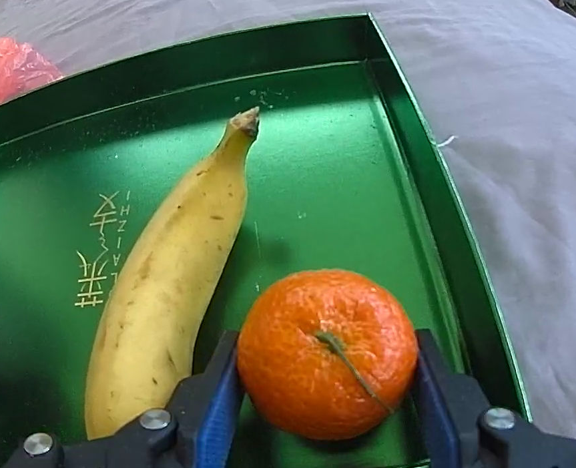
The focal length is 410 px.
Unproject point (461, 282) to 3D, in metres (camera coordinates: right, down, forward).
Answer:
(0.056, 0.016, 0.124)

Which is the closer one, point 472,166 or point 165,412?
point 165,412

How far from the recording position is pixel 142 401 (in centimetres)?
9.9

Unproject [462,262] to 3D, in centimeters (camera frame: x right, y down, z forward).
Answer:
(5.5, 0.9, 12.2)

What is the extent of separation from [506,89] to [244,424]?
20.8 centimetres

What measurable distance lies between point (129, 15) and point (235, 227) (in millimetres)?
314

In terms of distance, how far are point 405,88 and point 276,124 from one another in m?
0.07

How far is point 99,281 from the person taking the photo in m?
0.16

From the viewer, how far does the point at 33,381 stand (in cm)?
13.8

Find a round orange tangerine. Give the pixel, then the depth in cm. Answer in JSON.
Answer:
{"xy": [329, 354], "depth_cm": 9.3}

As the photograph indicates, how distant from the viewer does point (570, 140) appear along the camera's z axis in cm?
16.4

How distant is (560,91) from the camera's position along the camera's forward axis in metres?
0.19

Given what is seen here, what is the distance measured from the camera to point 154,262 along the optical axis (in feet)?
0.42

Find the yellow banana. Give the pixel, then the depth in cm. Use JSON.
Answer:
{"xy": [172, 280], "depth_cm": 12.9}

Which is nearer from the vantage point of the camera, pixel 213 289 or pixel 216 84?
pixel 213 289

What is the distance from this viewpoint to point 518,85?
195 mm

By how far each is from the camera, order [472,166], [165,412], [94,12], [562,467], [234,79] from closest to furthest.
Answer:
[562,467]
[165,412]
[472,166]
[234,79]
[94,12]

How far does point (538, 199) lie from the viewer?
0.15 metres

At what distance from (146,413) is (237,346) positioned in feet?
0.11
